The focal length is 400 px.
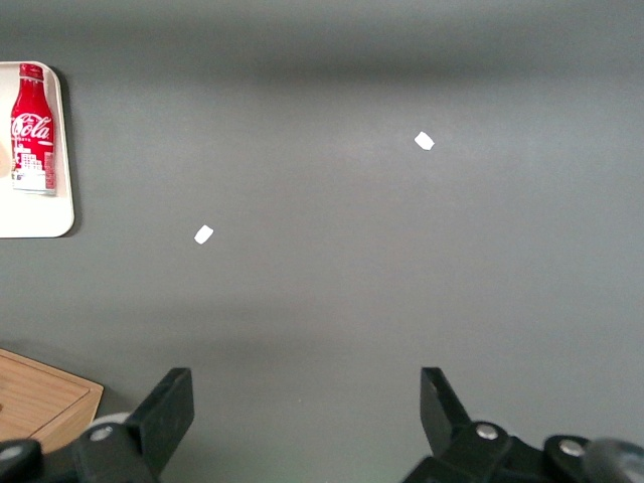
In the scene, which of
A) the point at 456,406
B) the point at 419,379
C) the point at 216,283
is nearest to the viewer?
the point at 456,406

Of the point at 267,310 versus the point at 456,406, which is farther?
the point at 267,310

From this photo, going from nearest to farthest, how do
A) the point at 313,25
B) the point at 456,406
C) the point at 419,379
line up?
the point at 456,406
the point at 313,25
the point at 419,379

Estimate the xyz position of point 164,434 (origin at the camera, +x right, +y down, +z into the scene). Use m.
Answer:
(-0.049, 0.059, 0.120)

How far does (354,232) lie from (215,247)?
0.676 ft

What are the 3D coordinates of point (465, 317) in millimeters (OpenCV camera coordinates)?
(210, 121, 612)

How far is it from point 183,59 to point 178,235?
24.6cm

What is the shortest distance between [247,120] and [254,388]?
0.407 meters

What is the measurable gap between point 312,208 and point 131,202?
26.2 cm

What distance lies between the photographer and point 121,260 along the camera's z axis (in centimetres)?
59.2

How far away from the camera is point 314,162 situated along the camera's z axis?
1.884ft

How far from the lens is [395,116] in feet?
1.855

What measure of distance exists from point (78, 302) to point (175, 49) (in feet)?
1.295

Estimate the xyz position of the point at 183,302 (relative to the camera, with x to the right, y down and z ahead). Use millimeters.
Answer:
(-217, 96, 602)

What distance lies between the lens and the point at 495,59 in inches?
21.88

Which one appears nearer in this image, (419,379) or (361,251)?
(361,251)

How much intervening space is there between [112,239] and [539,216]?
627 mm

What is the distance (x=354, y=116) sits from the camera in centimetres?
56.5

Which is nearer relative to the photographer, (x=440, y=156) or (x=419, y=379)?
(x=440, y=156)

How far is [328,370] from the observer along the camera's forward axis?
2.039ft

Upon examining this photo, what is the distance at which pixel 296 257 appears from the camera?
0.594m

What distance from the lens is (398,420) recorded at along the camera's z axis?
639mm

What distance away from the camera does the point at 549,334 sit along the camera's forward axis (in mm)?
618
